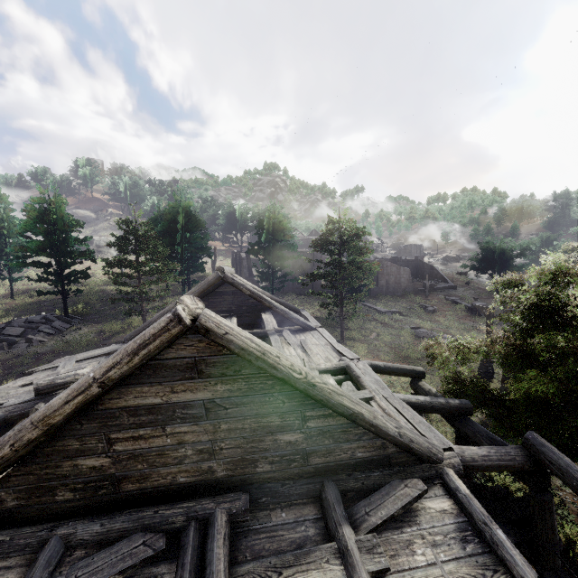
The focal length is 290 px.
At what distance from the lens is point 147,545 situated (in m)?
3.93

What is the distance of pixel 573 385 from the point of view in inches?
245

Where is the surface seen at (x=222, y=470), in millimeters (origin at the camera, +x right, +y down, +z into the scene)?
(-1085, 2959, 4723)

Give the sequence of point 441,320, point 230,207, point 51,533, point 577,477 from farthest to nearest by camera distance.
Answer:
1. point 230,207
2. point 441,320
3. point 577,477
4. point 51,533

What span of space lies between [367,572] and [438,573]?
102 centimetres

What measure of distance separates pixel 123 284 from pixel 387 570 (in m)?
22.8

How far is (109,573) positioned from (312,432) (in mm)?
3191

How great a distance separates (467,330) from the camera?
31.5m

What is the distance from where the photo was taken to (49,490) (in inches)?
170

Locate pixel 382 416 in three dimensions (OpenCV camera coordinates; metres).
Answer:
(1.67, 2.28, 5.16)

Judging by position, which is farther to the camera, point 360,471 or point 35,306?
point 35,306

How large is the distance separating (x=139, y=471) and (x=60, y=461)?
1109 mm

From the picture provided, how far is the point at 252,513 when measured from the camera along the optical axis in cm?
458

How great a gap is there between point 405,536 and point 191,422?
3.70 m

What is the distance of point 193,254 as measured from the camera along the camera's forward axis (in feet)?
104

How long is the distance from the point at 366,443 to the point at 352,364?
474cm

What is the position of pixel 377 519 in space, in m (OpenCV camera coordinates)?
(1.38, 3.58, 4.49)

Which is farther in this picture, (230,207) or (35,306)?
(230,207)

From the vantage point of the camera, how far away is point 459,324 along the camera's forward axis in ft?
117

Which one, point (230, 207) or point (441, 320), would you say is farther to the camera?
point (230, 207)

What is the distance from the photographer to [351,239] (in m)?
23.2

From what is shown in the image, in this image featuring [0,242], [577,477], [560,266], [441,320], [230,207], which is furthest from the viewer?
[230,207]

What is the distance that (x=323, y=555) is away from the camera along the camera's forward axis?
402 centimetres
